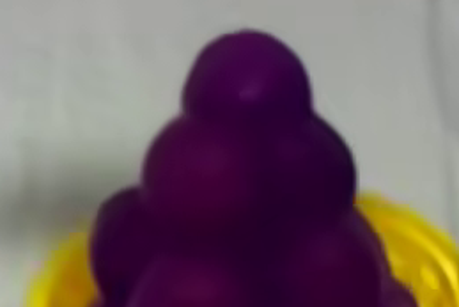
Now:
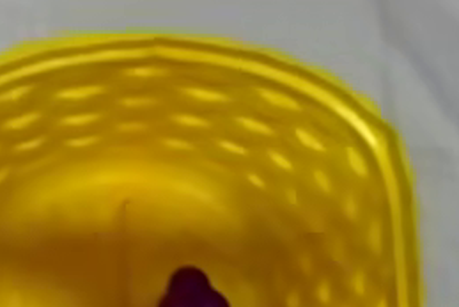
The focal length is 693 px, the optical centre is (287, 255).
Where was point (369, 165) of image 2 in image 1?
[440, 280]
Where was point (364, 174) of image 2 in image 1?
[435, 288]
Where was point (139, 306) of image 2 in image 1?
out of view
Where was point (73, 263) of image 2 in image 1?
out of view
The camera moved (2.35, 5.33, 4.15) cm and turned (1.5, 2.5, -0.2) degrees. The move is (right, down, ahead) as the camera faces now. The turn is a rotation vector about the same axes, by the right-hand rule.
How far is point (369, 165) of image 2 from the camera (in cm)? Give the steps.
Match in image 1: (440, 280)
Lens distortion: small
Corrected for the turn = (440, 280) rotated by (-1.5, -2.5, 0.2) degrees = (409, 298)
Disparity in y = 298 − 165 = 133 px
Pixels from centre = 298 − 255 = 43 px
Depth = (focal length × move down − pixels from centre × move ahead) / disparity = (693 × 5.33 − 43 × 4.15) / 133 = (3693.69 − 178.45) / 133 = 3515.24 / 133 = 26.4 cm
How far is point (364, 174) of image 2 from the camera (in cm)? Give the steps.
Match in image 1: (435, 288)
Lens distortion: small
Corrected for the turn = (435, 288) rotated by (-1.5, -2.5, 0.2) degrees = (404, 306)
Disparity in y = 306 − 174 = 132 px
Pixels from centre = 306 − 255 = 51 px
Depth = (focal length × move down − pixels from centre × move ahead) / disparity = (693 × 5.33 − 51 × 4.15) / 132 = (3693.69 − 211.65) / 132 = 3482.04 / 132 = 26.4 cm
